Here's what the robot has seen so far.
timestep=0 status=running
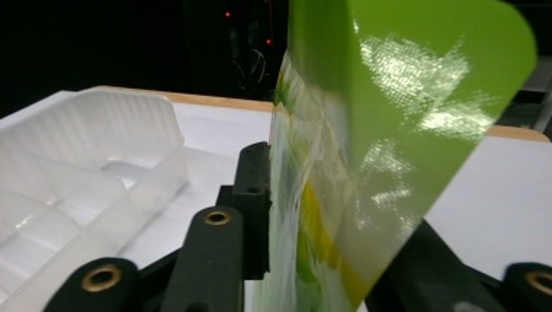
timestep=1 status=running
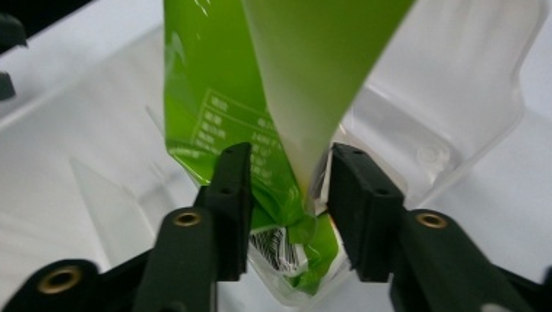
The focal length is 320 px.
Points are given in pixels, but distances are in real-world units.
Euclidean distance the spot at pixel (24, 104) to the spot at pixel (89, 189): 8 inches.
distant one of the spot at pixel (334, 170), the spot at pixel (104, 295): The spot at pixel (334, 170).
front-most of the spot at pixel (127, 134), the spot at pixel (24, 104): The spot at pixel (127, 134).
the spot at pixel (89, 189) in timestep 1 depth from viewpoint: 7 inches.
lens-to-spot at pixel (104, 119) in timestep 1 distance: 7 inches.
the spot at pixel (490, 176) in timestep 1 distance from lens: 7 inches.
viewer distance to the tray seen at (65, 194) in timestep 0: 13 inches.
